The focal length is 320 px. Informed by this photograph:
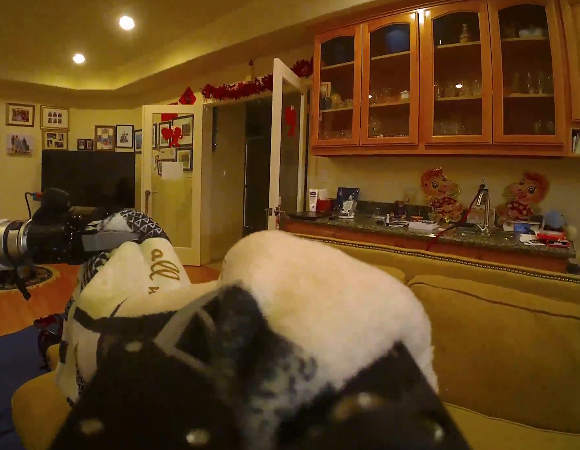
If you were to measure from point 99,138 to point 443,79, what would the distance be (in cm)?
487.0

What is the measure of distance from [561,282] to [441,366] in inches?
17.75

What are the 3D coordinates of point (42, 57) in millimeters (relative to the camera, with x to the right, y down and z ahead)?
(-3282, -2205, 3421)

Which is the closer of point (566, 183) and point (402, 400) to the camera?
point (402, 400)

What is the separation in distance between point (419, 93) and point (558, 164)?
1.000 metres

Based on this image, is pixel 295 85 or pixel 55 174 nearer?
pixel 295 85

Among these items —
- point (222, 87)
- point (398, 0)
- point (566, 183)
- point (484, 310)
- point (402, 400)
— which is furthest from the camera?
point (222, 87)

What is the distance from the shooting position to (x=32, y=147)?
159.46 inches

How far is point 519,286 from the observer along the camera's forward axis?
90.3 centimetres

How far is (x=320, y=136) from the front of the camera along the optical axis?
8.410 ft

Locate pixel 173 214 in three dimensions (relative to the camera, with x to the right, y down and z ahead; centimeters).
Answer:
(-150.9, -12.5, 402.0)

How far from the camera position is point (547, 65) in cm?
159.4

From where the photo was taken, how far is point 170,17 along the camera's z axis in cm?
277.7

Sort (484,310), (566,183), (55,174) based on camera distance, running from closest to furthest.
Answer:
(484,310) < (566,183) < (55,174)

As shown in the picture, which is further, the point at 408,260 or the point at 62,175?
the point at 62,175

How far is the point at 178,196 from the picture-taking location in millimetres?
3981

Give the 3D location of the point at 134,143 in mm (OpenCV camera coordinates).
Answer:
(-2448, -1268, 4658)

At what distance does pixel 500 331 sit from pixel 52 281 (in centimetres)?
382.3

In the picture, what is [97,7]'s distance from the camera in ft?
8.175

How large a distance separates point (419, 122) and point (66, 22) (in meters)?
3.543

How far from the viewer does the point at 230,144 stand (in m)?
4.172

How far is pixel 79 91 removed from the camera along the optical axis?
4.098 meters

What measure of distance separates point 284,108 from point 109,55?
111.82 inches
